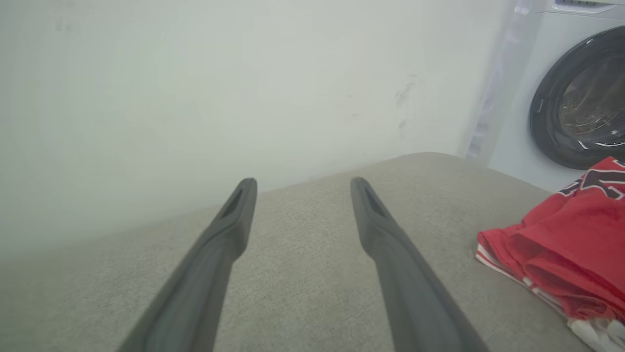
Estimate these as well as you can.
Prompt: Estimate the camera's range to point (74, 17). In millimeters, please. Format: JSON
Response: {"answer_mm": 316}

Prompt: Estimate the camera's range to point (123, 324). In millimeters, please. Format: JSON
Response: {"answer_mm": 194}

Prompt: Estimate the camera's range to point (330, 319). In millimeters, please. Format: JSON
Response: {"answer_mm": 203}

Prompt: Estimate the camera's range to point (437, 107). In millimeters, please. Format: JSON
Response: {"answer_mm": 807}

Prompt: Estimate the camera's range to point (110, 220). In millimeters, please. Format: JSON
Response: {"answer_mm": 437}

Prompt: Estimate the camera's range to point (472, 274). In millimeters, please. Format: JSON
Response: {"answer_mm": 248}

